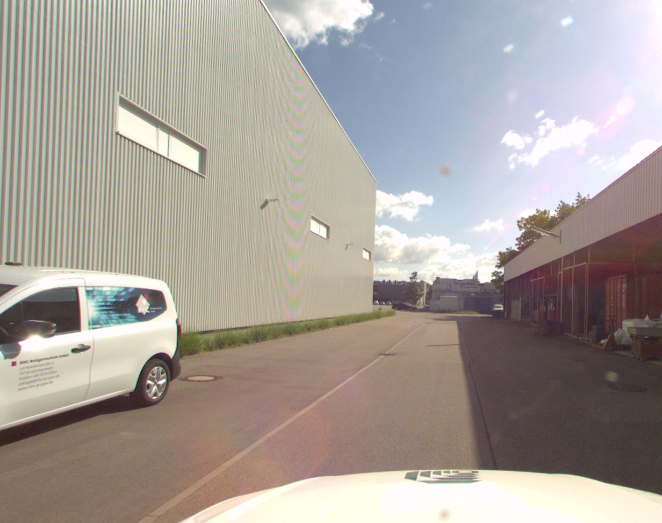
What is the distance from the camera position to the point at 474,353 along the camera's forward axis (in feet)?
43.8

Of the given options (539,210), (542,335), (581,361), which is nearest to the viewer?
(581,361)

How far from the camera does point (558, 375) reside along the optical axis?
8.54 m

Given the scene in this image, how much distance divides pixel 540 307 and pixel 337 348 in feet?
60.6

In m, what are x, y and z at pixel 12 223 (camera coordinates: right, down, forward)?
(-6.15, -0.68, 10.97)

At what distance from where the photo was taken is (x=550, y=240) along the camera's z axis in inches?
933

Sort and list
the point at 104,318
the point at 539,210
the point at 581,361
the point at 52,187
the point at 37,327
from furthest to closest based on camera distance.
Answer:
the point at 539,210, the point at 52,187, the point at 581,361, the point at 104,318, the point at 37,327

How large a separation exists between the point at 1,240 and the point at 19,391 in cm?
675

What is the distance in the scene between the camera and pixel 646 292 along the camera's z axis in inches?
549

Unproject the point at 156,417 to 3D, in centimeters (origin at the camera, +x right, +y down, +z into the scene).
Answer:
(-212, 198, 629)

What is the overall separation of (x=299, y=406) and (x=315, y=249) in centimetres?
2334

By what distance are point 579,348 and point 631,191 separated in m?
5.30

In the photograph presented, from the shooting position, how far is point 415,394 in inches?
289

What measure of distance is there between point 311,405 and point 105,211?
29.0 feet

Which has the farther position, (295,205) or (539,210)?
(539,210)

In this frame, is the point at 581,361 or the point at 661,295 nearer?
the point at 581,361

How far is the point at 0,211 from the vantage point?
10.7 metres

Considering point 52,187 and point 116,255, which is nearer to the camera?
point 52,187

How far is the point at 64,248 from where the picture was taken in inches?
477

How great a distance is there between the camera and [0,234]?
1076cm

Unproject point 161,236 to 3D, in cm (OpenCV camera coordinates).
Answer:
(-489, -68, 1549)

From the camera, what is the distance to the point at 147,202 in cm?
1486

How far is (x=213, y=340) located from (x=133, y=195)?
4535 mm
